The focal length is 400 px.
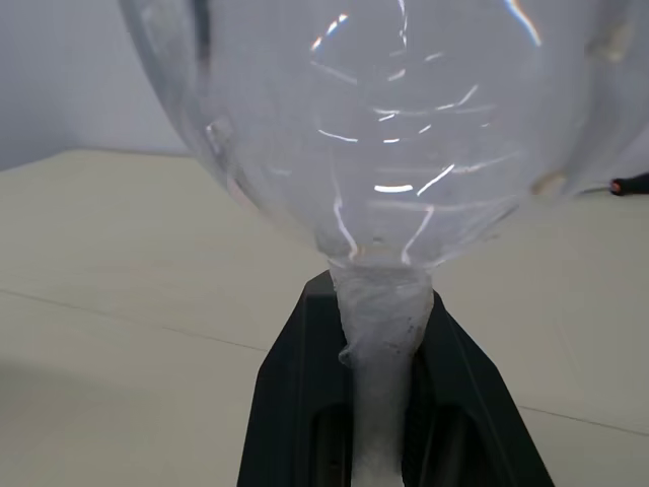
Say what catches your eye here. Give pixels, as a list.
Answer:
- rounded bowl (384, 122)

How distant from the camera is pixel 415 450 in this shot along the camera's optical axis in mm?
64

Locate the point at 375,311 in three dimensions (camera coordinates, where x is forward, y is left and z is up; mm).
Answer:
(66, -10, -12)

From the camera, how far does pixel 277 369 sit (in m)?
0.064

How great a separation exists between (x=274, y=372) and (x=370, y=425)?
0.059ft

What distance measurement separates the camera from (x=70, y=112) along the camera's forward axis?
79.4 cm

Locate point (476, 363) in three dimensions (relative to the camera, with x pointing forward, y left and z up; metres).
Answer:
(0.064, -0.026, -0.020)

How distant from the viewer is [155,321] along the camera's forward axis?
11.80 inches

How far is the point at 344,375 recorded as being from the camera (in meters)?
0.062

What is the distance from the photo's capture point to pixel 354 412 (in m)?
0.062

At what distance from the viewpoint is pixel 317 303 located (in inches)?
2.90

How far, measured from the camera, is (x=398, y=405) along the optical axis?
2.60 inches

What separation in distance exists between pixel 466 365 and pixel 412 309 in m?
0.012
